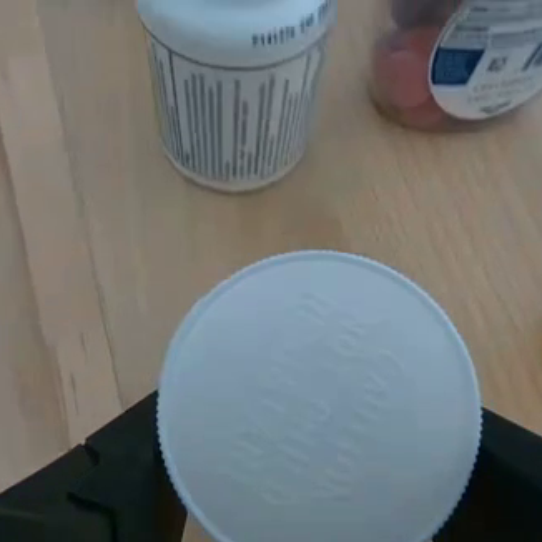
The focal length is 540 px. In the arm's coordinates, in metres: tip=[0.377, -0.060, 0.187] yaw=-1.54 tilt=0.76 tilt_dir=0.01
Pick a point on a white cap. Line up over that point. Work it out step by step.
White cap: pixel (318, 401)
Spot straight below the gripper: (304, 394)
Gap right in the picture ≈ -0.002 m
Gap up in the picture ≈ -0.009 m
Picture right, in the arm's axes = (cos(yaw), sin(yaw)) = (cos(-1.54), sin(-1.54)) = (0.031, -1.000)
Picture up, in the arm's axes = (-sin(yaw), cos(yaw)) = (1.000, 0.031)
Move = gap right · picture right + gap up · picture up = -0.002 · (0.031, -1.000) + (-0.009) · (1.000, 0.031) = (-0.009, 0.002) m
New position = tip + move = (0.377, -0.060) + (-0.009, 0.002) = (0.368, -0.058) m
Distance to move = √((-0.009)² + 0.002²) = 0.009 m
Already lined up (within 0.02 m)? 0.009 < 0.02, so yes
